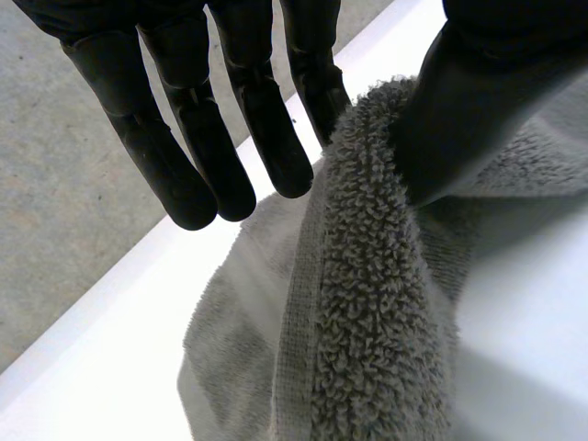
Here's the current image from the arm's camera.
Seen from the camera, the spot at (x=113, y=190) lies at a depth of 621 millimetres.
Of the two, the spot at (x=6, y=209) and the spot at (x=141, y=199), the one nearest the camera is the spot at (x=6, y=209).
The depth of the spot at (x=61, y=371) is 453 millimetres.
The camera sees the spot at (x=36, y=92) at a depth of 545 millimetres.
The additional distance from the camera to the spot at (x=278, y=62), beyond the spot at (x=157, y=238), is 145 millimetres.
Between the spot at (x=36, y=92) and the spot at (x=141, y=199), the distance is 223 millimetres.
